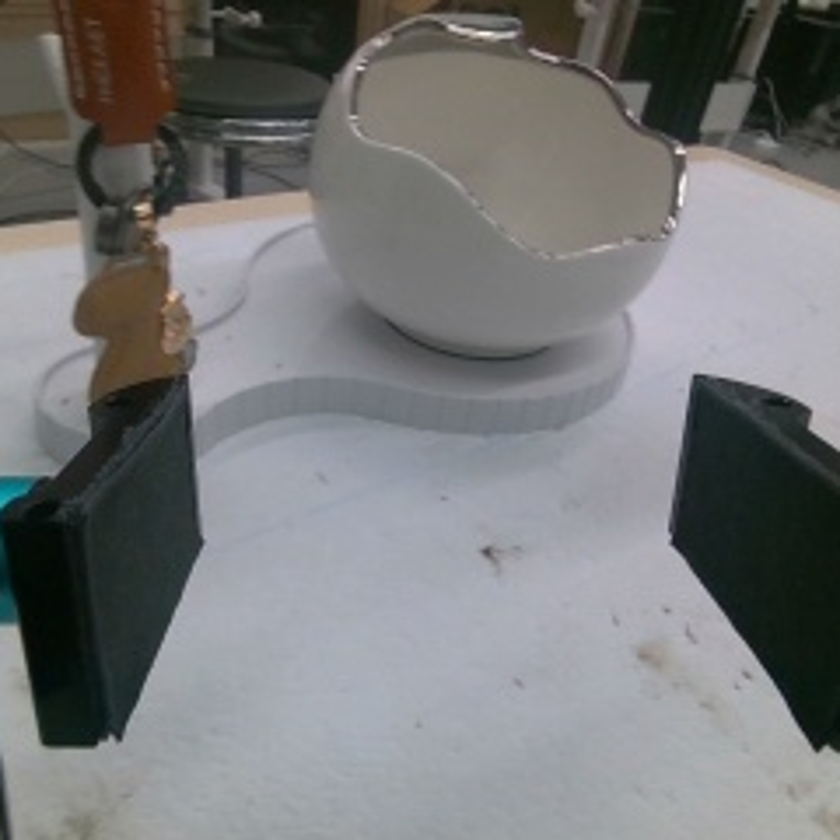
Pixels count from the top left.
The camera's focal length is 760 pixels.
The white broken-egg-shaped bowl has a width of 127 millimetres.
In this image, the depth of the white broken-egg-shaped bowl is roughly 333 millimetres.
